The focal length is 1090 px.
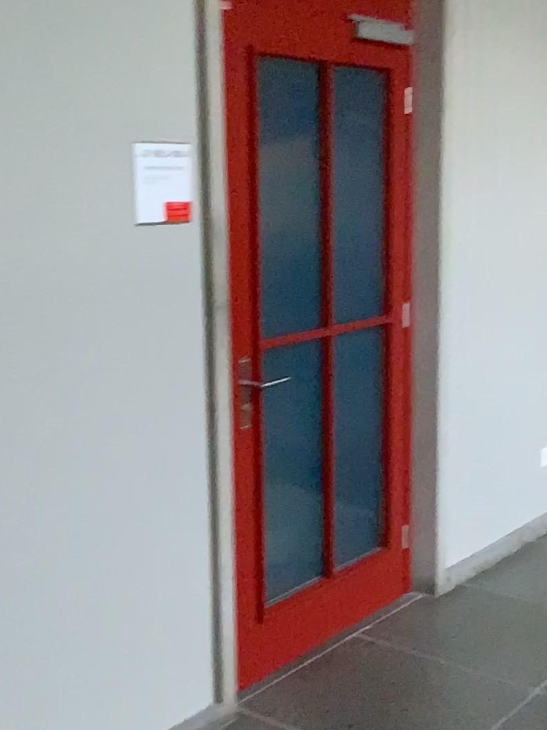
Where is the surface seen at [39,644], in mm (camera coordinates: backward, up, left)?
(-2717, -698, 585)

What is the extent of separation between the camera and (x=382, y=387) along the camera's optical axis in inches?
166

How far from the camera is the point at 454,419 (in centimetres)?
444

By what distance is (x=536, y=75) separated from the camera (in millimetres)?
4809

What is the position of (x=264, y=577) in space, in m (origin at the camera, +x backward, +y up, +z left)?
(-4.31, -0.84, 0.04)

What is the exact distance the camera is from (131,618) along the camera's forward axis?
9.83 feet

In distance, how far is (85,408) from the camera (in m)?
2.78

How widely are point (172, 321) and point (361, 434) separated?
4.93 feet

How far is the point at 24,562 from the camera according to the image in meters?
2.65

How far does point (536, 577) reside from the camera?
4.51m

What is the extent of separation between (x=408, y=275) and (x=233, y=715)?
5.58ft

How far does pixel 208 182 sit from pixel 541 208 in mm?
2379

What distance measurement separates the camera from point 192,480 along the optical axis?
316cm

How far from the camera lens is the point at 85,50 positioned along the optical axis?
267 cm

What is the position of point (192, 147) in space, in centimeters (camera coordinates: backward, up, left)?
(-301, 60, 22)
